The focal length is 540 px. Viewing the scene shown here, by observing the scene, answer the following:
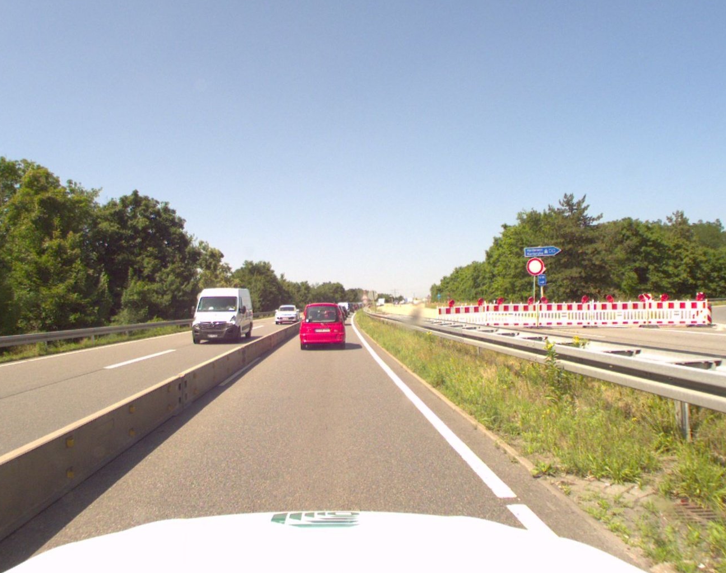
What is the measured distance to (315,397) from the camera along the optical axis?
9.04m

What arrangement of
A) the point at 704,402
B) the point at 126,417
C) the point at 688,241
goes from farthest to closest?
the point at 688,241
the point at 126,417
the point at 704,402

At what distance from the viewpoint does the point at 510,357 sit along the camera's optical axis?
10.3 meters

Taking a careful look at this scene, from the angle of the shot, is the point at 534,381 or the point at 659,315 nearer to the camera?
the point at 534,381

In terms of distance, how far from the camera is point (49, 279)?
2929cm

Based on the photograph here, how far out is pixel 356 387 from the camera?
10128 mm

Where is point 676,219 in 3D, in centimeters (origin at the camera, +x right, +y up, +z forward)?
(4354, 914, 8219)

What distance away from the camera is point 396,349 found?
16.1 metres

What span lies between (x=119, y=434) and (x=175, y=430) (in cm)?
109

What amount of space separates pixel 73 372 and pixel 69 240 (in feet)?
70.9

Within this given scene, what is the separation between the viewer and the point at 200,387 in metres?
8.99

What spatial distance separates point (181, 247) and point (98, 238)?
7897 millimetres

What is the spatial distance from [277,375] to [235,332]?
12.3 m

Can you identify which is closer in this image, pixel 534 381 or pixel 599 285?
pixel 534 381

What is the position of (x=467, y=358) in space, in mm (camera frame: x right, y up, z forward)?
(2087, -1495, 11508)

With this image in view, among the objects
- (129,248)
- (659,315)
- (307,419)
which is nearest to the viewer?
(307,419)

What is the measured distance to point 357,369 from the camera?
42.7 feet

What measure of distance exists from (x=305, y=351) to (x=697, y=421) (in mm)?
14058

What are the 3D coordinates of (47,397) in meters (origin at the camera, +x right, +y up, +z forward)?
(-5.59, -1.93, 8.96)

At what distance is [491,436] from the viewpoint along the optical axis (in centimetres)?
624

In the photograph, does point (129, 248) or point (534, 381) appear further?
point (129, 248)

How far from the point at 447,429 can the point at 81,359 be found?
13811mm

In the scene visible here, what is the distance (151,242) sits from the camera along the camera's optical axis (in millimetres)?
52938
